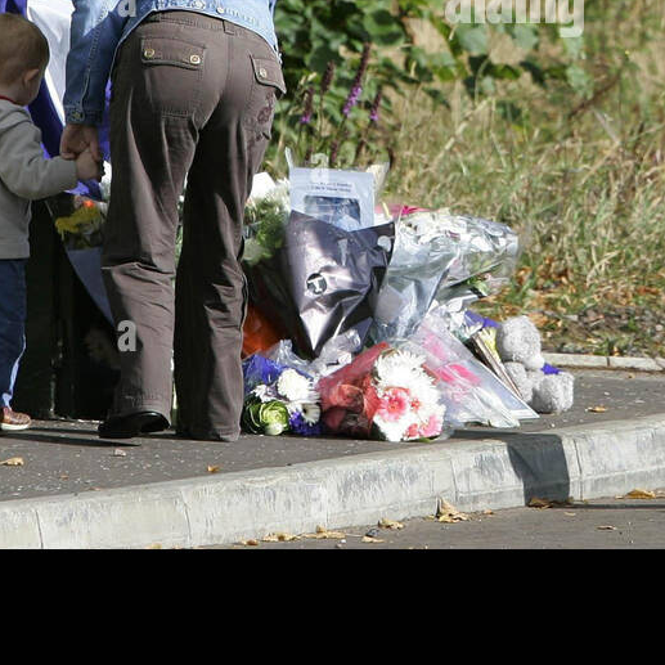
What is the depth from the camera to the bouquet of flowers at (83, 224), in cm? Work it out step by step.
Edges: (80, 196), (80, 249)
Real size parallel to the image plane ≈ 14.8 cm
Size in the image = 249 - 196 = 53 px
Focal length ≈ 4490 px
Distance from the camera = focal length × real size / size in the image = 4490 × 14.8 / 53 = 1253.8 cm
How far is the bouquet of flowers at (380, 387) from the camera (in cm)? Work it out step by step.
Edges: (317, 393), (441, 393)
Real size parallel to the image plane ≈ 34.7 cm
Size in the image = 441 - 317 = 124 px
Distance from the camera = focal length × real size / size in the image = 4490 × 34.7 / 124 = 1256.5 cm
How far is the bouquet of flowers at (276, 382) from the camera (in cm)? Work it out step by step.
Edges: (282, 340), (282, 434)
Real size parallel to the image plane ≈ 26.8 cm
Size in the image = 434 - 340 = 94 px
Distance from the camera = focal length × real size / size in the image = 4490 × 26.8 / 94 = 1280.1 cm
